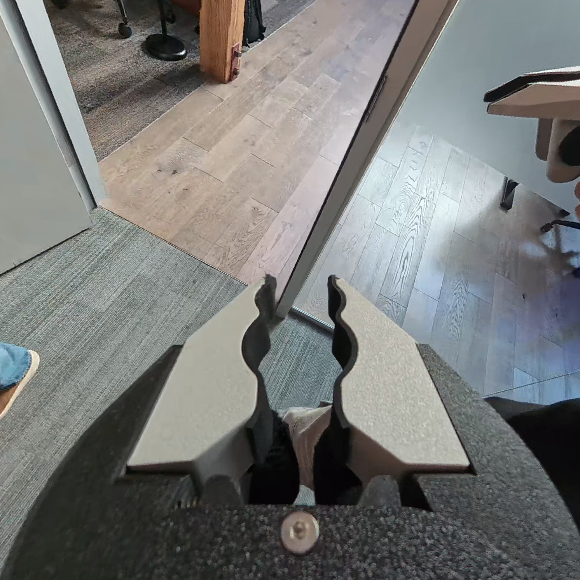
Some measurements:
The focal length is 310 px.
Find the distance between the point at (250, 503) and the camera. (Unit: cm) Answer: 27.5 centimetres
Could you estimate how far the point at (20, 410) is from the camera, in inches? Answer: 40.6 inches
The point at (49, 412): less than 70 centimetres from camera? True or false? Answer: false
